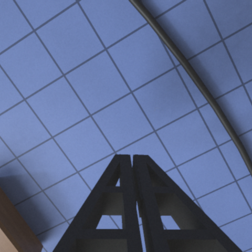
Question: Measure the surface at x=11, y=217 to the surface at x=21, y=246, straight line. I need it in cm.
Answer: around 1.5 cm

Question: How far away from the viewer does the surface at x=21, y=246 sit? I need it in cm.
Answer: around 14.1 cm

Question: Report the point-to-point distance between the surface at x=176, y=68 and the surface at x=209, y=139. I need it in cm.
Answer: around 3.7 cm

Question: Tell me how far into the scene the surface at x=209, y=139 sits, measured from the camera. I need it in cm.
Answer: around 13.7 cm

Question: Between the surface at x=118, y=122 and the surface at x=46, y=144, how far is it? I need it in cm.
Answer: around 3.5 cm

Question: Less than 20 cm from the camera: is that where the surface at x=46, y=144 is?
Answer: yes

Question: Say the depth of the surface at x=11, y=217. I need it in cm.
Answer: around 14.3 cm

